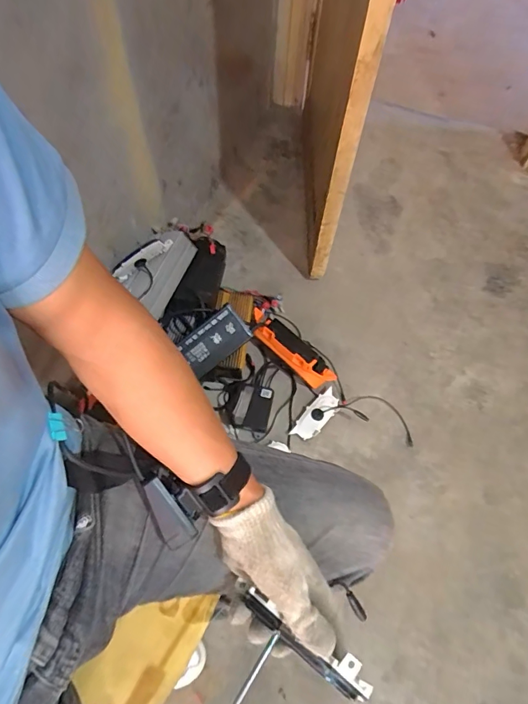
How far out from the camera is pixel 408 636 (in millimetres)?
787

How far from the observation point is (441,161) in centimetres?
148.8

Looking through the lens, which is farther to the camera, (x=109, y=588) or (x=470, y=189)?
(x=470, y=189)

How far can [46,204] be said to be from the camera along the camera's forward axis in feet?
0.850

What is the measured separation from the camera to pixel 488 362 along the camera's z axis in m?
1.085

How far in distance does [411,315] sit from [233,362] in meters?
0.529

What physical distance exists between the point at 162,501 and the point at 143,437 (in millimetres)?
65

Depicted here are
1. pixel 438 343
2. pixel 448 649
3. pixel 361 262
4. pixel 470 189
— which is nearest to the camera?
pixel 448 649

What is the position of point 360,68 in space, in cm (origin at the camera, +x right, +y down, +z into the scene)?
(16.9, -49.6, 73.5)

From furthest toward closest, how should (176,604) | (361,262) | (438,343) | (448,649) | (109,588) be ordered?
1. (361,262)
2. (438,343)
3. (448,649)
4. (176,604)
5. (109,588)

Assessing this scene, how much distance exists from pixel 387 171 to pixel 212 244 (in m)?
0.753

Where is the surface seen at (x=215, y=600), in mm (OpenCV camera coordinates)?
(-59, 301, 508)

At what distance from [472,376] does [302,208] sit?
0.738 meters

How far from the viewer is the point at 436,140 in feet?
4.963

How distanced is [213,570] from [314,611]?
0.374 feet

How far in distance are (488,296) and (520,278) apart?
12.7 cm

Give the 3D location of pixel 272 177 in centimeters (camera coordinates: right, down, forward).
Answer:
(2.9, -62.2, 150.1)

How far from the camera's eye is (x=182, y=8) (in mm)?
940

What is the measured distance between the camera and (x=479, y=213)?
1.327 metres

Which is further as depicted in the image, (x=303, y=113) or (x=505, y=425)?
(x=303, y=113)

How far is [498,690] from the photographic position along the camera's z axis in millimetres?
749

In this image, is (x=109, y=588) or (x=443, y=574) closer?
(x=109, y=588)

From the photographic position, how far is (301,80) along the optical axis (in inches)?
74.79
